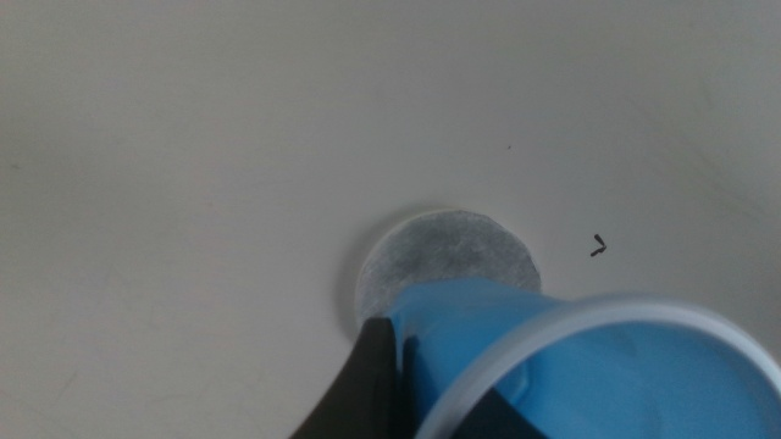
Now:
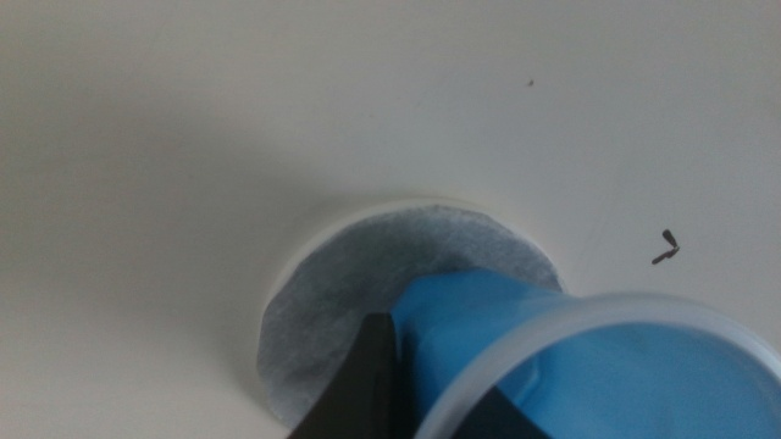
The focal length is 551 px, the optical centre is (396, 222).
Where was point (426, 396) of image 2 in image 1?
on the gripper
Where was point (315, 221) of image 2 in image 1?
[393, 219]
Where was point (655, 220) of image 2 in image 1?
[589, 227]
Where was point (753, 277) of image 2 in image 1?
[658, 268]
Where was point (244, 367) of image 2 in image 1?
[346, 310]
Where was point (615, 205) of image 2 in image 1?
[563, 217]
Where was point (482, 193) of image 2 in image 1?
[485, 207]
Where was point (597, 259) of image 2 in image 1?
[556, 250]
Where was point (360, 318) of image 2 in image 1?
[416, 279]
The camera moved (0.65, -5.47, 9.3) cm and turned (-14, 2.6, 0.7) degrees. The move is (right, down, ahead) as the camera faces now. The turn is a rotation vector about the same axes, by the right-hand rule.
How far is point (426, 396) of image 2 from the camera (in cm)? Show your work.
In image 1: it moves with the camera, so can't triangulate
Depth: about 9.2 cm
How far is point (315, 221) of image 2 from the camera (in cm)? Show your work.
In image 1: (393, 219)
Lens distortion: small
Corrected for the turn = (393, 219) rotated by (14, -2.6, -0.7) degrees = (366, 82)
Shift in y = 82 - 221 = -139 px
Pixels from centre = 82 - 222 = -140 px
Depth = (focal length * move down - pixels from centre * move ahead) / shift = (551 * (-5.47) - (-140) * 9.3) / (-139) = (-3013.97 - (-1302)) / (-139) = -1711.97 / (-139) = 12.3 cm
